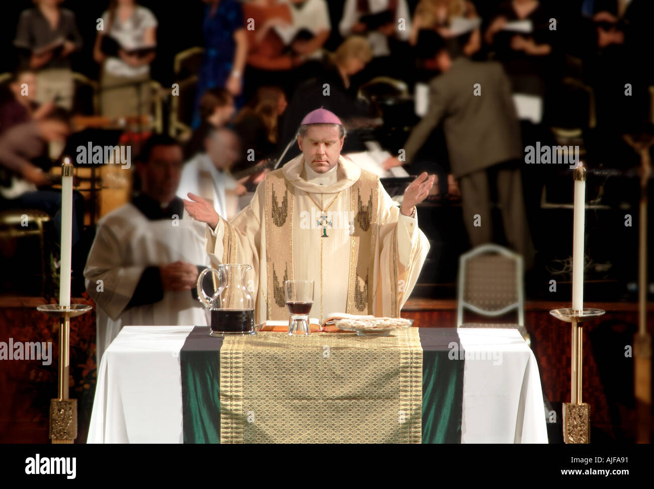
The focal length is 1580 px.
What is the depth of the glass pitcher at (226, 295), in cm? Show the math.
Endpoints: (225, 263), (225, 334)
True size ≈ 25.8 cm
Size in the image = 334 - 263 = 71 px
Distance = focal length * true size / size in the image = 1580 * 25.8 / 71 = 574.1 cm
